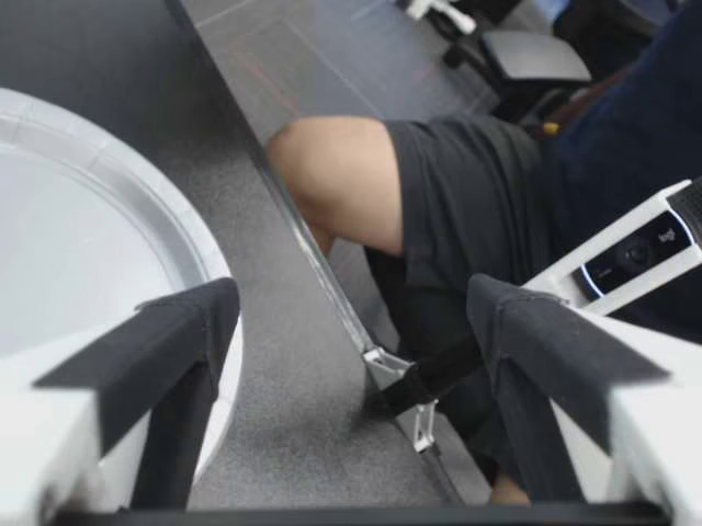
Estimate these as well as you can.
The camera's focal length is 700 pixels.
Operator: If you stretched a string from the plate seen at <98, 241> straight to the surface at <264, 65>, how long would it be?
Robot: approx 121.3 cm
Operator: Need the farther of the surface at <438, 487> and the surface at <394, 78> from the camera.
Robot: The surface at <394, 78> is more distant.
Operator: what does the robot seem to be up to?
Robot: it's hard to be sure since it isn't clearly holding anything, but it may be working with something on the table.
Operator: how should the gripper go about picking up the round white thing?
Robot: pinch it gently by its raised rim and keep it level as you lift.
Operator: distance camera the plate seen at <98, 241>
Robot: I'd estimate 38.2 cm.
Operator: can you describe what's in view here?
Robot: a round, pale dish-like object sits on a dark grey tabletop, with the gripper's dark-padded fingers at the bottom of the view. someone in dark shorts is sitting by the table, and a white arm with a logi camera on it is on the right. there's a tiled floor and part of an office chair in the background.
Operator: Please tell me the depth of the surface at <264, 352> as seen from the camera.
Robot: Somewhere near 41.8 cm.
